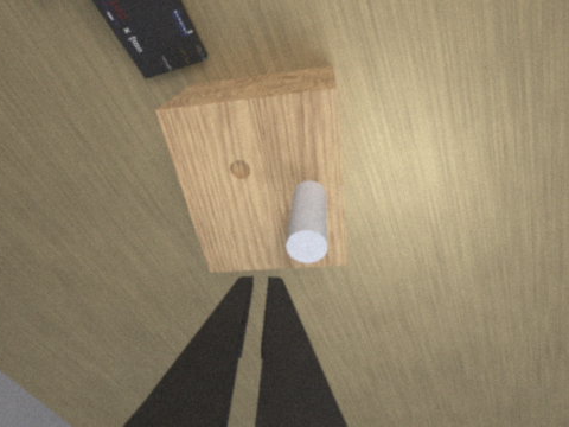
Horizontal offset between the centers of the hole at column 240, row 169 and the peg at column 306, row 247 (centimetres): 4
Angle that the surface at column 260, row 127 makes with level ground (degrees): 0
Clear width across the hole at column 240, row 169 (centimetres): 1
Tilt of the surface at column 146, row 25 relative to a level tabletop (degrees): 21
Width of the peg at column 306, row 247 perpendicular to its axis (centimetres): 2
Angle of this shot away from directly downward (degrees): 33
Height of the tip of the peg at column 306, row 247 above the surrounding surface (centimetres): 5
